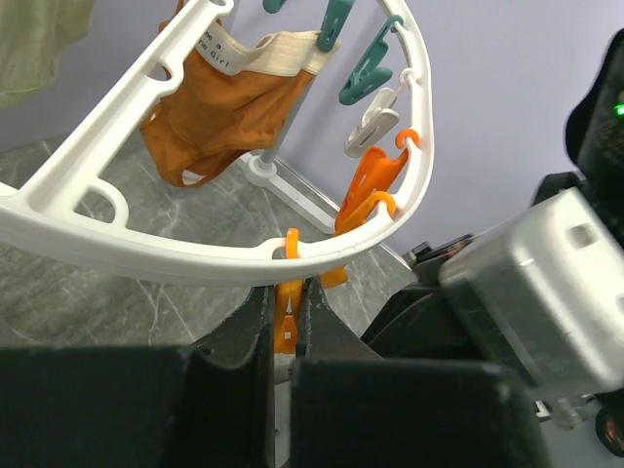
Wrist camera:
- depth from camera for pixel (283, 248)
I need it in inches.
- 4.8 in.
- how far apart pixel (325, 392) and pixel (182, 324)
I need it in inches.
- 19.4 in.
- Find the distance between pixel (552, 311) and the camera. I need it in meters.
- 0.084 m.
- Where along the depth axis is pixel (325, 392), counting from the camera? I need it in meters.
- 0.031 m.
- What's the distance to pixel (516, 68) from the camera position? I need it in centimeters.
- 57.4 cm.
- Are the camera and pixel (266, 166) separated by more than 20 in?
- Yes.
